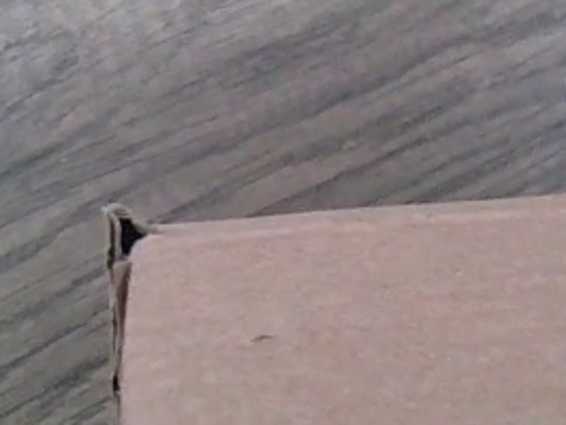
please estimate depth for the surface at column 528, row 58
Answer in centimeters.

21.7 centimeters

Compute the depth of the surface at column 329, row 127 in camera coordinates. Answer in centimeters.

20.6 centimeters

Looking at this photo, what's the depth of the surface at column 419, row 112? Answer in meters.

0.210 meters

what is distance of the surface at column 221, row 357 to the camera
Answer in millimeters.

92 millimeters

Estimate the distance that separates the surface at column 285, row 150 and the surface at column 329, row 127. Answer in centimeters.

1.3 centimeters

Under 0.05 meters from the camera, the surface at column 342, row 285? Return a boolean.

False

